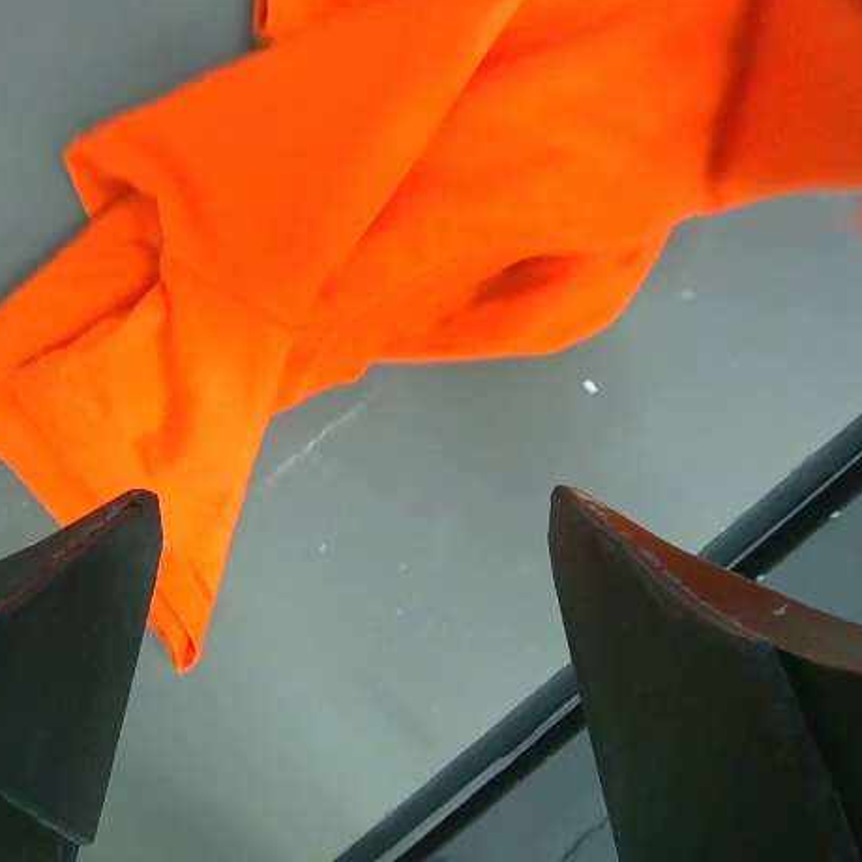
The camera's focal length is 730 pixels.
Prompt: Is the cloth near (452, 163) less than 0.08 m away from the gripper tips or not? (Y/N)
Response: N

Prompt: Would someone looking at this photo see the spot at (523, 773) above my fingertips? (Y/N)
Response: N

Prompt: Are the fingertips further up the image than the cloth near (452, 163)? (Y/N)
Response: N

